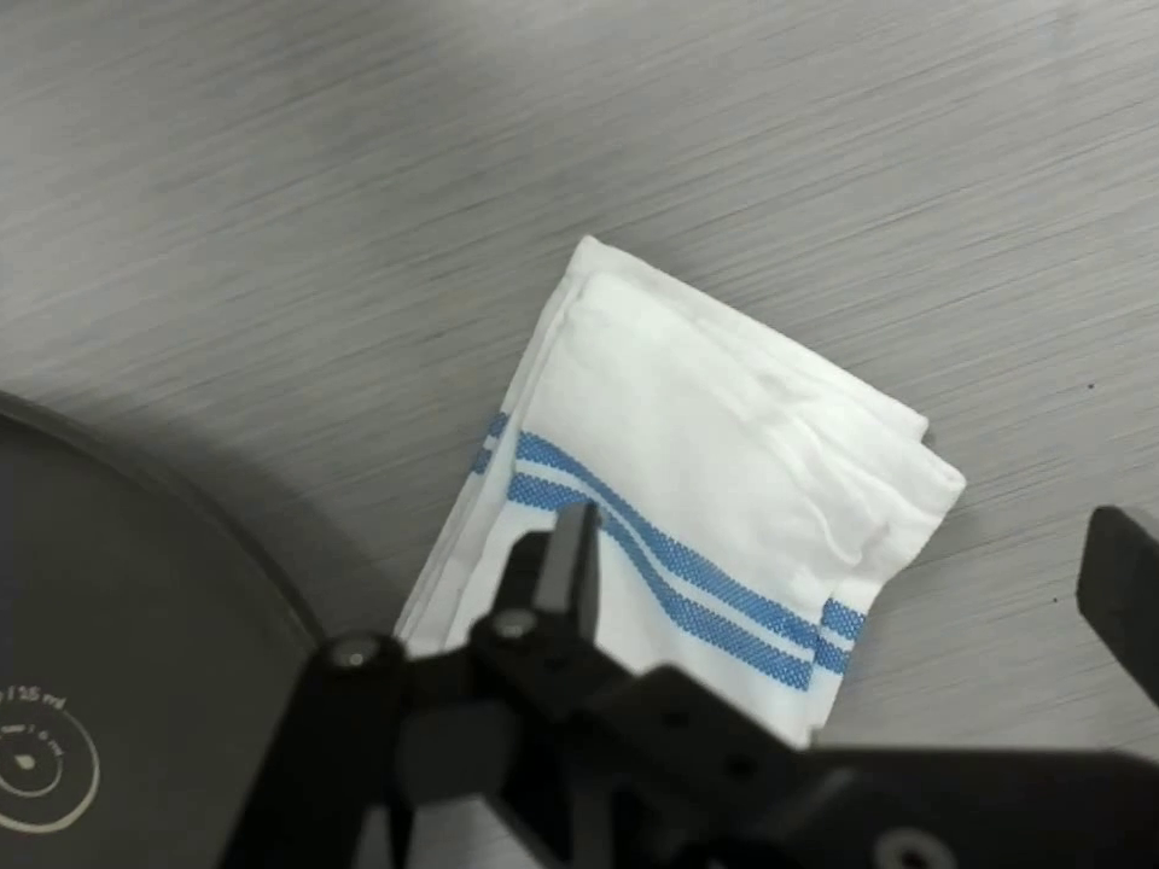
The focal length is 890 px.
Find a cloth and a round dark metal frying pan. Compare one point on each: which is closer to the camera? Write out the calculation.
Cloth: at (758, 472), depth: about 29.0 cm
Round dark metal frying pan: at (109, 635), depth: about 33.1 cm
Comparison: 29.0 < 33.1
Closer to the camera: cloth
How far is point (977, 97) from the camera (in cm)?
28.0
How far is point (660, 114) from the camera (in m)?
0.286
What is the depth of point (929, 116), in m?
0.282
